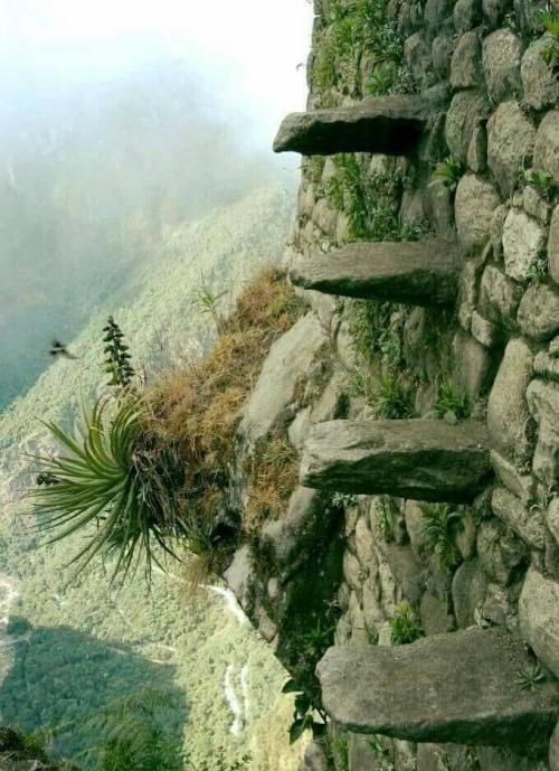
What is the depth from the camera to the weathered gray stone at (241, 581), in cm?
418.8
